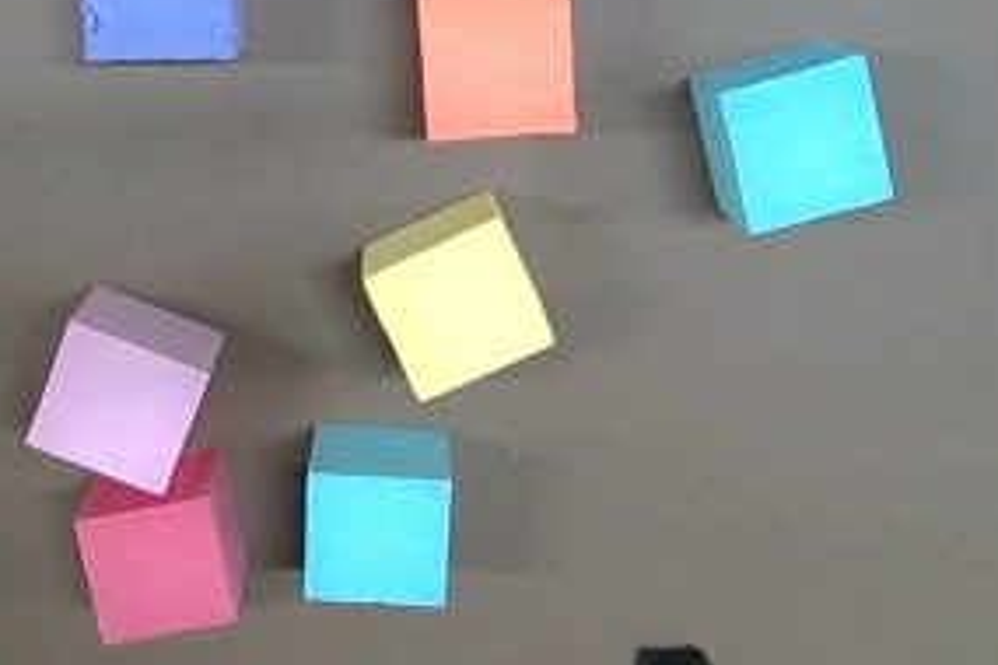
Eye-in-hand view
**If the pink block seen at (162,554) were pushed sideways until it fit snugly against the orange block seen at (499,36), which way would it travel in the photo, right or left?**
right

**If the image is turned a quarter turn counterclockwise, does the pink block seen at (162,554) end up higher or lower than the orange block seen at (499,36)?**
lower

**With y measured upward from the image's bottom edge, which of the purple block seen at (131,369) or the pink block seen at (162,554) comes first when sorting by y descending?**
the purple block

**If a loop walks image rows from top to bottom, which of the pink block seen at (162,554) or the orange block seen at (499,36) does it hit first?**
the orange block

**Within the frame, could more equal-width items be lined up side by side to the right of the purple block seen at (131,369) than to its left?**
yes

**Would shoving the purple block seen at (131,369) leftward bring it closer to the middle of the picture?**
no

